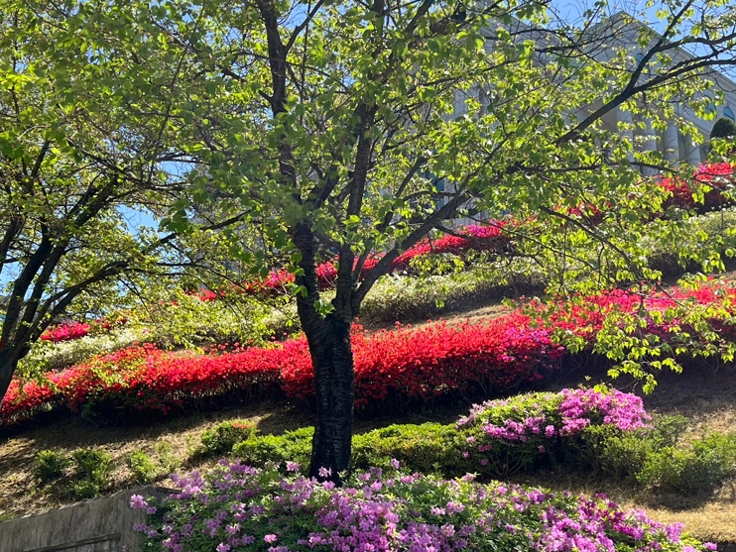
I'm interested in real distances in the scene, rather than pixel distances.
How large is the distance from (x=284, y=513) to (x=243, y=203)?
79.3 inches

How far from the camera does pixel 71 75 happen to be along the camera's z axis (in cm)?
736

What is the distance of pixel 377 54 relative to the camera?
739cm

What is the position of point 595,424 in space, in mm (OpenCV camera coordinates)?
(2302, 1511, 10798)

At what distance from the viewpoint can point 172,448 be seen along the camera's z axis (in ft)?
49.0

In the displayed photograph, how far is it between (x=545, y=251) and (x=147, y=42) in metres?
3.78

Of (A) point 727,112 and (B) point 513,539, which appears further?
(A) point 727,112

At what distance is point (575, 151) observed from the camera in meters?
7.39

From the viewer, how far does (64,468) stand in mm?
15150

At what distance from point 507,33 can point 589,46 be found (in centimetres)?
190

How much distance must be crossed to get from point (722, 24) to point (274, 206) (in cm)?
388

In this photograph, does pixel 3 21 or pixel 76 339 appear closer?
pixel 3 21

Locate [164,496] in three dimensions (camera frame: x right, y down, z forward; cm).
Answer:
(-140, 151, 723)

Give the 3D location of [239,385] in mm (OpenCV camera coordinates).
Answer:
(-1992, 1693, 16388)

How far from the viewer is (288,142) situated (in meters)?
7.27

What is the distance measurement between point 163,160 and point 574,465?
5.19m

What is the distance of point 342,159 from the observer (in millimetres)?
7396

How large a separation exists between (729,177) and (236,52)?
13.3 feet

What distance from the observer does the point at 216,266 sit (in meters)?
12.1

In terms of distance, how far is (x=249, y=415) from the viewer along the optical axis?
1574 cm

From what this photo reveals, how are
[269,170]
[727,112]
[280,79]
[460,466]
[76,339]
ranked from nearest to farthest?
[269,170] → [280,79] → [460,466] → [76,339] → [727,112]

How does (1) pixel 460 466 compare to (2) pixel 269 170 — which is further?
(1) pixel 460 466

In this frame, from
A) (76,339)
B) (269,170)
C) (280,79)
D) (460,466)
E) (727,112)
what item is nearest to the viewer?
(269,170)
